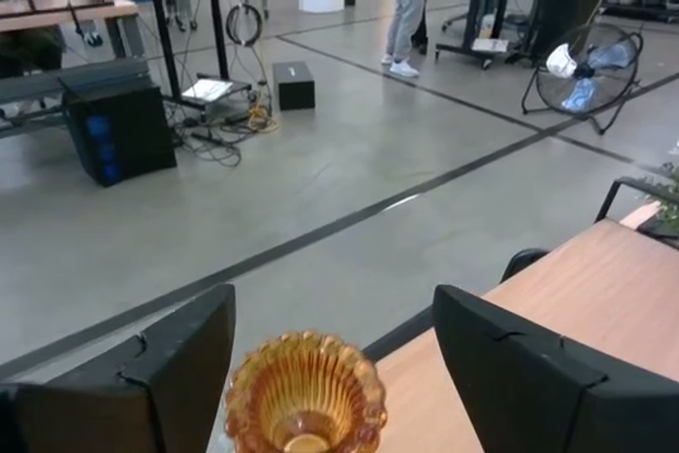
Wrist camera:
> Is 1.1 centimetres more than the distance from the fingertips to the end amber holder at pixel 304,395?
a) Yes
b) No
b)
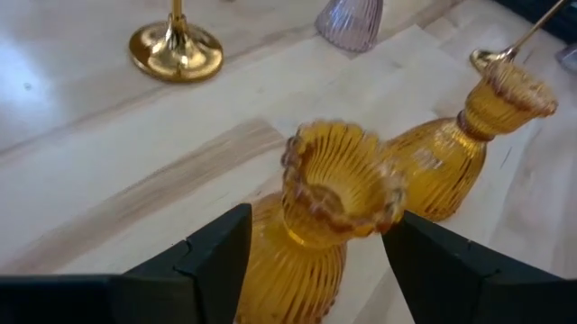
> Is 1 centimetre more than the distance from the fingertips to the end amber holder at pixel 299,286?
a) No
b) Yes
a)
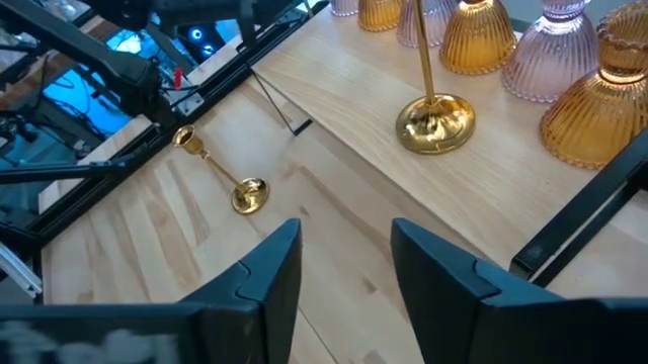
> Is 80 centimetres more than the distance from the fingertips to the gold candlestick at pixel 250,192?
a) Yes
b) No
a)
